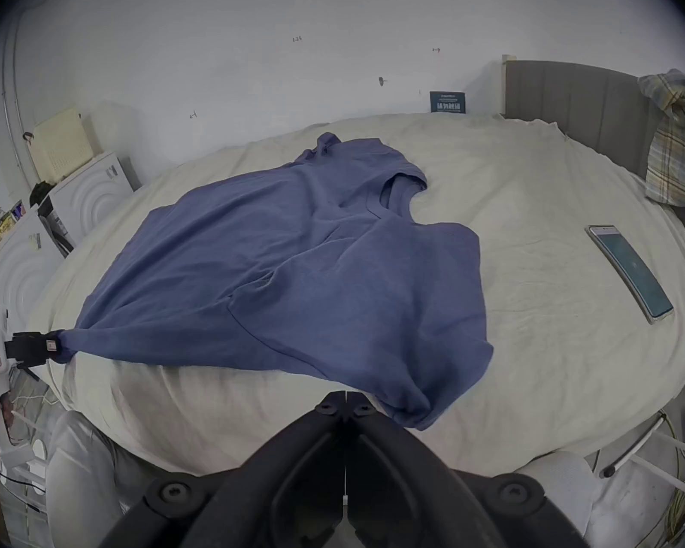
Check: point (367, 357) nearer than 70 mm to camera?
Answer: No.
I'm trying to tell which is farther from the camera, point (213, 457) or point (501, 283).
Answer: Point (501, 283).
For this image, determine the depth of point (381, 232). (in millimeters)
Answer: About 217 mm.
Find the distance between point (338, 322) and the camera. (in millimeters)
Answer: About 169 mm.
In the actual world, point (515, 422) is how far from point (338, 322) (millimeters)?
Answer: About 147 mm.
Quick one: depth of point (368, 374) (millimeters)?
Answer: About 138 mm.
